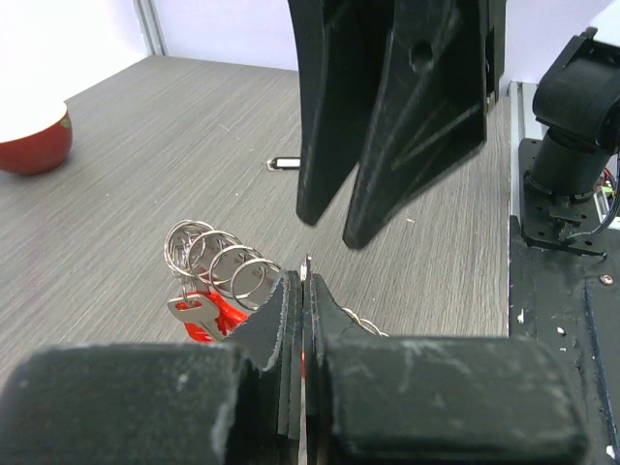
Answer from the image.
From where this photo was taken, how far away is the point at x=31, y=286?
34.2 cm
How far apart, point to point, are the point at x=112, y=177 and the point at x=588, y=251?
52.0 cm
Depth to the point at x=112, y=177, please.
46.6 cm
